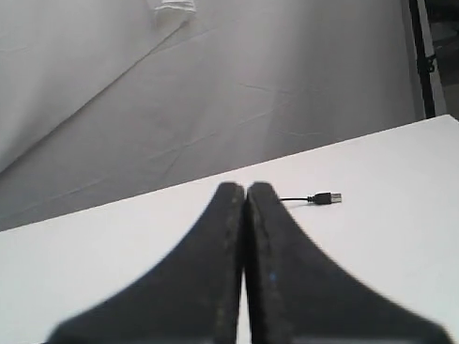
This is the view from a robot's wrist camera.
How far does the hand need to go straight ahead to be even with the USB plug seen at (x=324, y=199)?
approximately 0.352 m
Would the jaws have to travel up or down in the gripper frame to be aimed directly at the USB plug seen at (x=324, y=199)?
down
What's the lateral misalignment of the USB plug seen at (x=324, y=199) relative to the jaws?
0.099 m to the right
